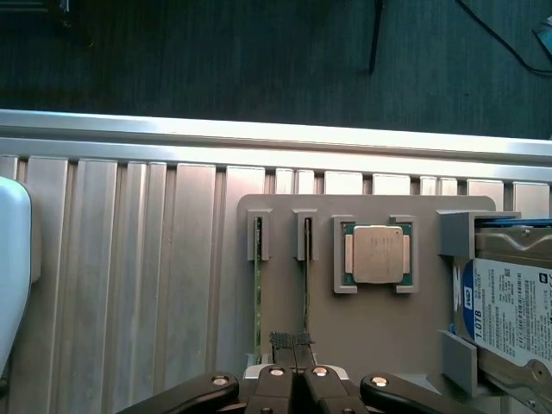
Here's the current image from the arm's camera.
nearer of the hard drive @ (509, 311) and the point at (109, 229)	The hard drive @ (509, 311).
